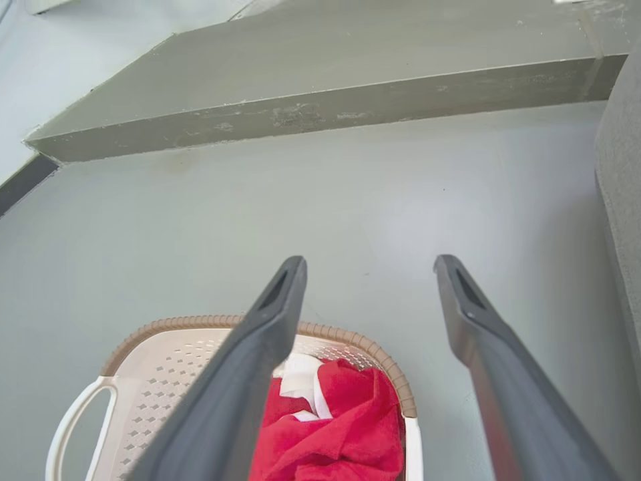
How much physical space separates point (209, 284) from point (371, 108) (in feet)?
1.164

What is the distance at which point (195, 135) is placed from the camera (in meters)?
0.614

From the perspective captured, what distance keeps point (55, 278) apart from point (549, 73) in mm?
841

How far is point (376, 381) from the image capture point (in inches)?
10.45

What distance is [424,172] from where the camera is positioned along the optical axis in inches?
17.63

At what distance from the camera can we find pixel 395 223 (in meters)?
0.430

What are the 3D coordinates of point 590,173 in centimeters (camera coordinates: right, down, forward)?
(33.4, -8.4, 36.5)

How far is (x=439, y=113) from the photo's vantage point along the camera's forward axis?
475 mm

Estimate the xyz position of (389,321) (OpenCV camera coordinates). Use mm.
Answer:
(81, 94, 377)

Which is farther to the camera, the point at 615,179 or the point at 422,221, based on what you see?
the point at 422,221

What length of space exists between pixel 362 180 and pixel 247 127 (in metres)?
0.233

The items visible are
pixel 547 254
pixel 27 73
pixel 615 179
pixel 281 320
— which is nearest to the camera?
pixel 281 320

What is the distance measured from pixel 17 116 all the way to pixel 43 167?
0.384ft

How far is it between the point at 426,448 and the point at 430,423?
23mm

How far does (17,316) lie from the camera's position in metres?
0.605

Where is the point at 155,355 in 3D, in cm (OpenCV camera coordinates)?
(-15.9, 11.1, 33.3)

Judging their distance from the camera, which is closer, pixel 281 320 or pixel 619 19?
pixel 281 320

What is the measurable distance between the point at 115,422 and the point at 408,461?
27.3 centimetres

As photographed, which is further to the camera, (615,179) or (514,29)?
(514,29)

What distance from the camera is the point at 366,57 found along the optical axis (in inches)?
19.05

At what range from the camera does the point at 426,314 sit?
1.196 ft

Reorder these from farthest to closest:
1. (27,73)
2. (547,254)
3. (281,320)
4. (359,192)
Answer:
(27,73)
(359,192)
(547,254)
(281,320)

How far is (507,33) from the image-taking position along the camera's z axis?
16.31 inches
